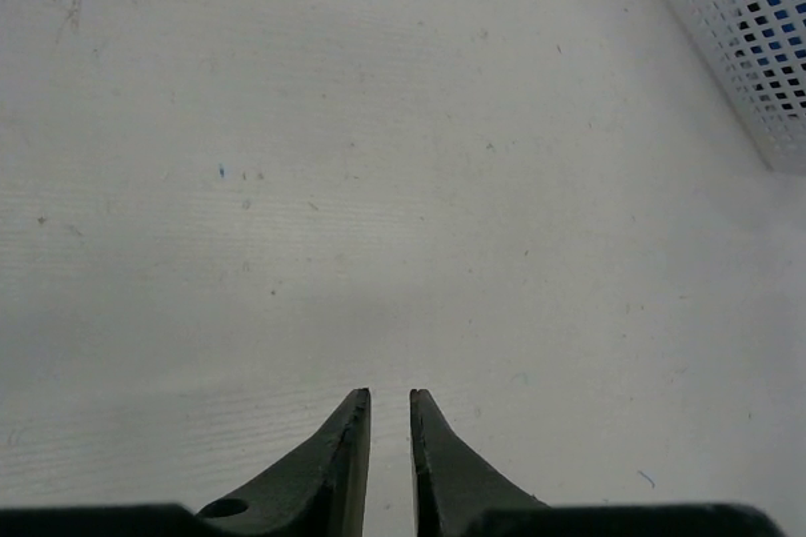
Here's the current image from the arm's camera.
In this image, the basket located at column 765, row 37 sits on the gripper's right.
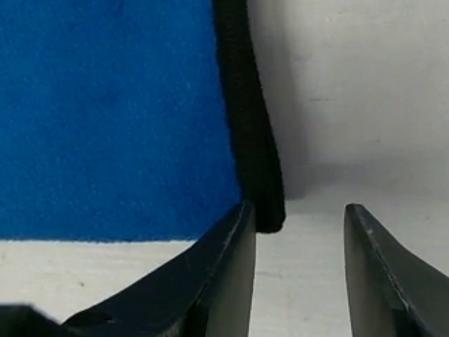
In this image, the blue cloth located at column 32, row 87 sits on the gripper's left.
